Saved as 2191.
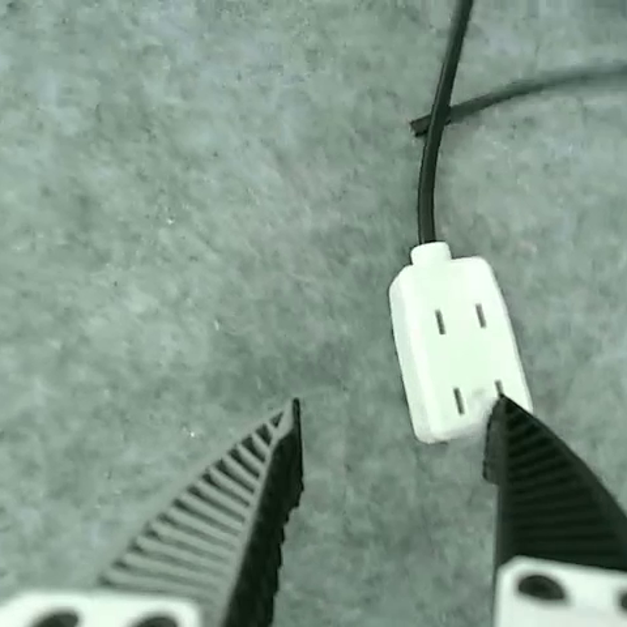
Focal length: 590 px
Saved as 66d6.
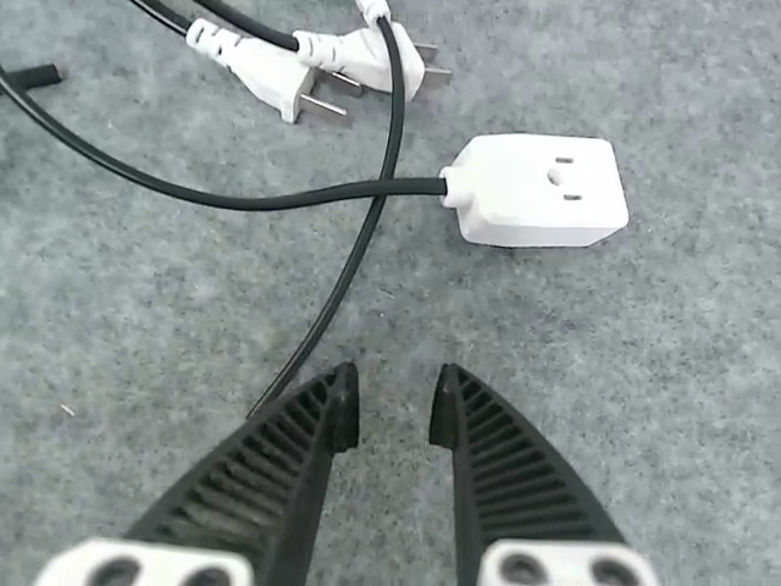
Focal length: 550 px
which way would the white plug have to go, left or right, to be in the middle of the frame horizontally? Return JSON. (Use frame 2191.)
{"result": "left"}
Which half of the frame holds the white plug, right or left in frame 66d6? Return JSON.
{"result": "right"}
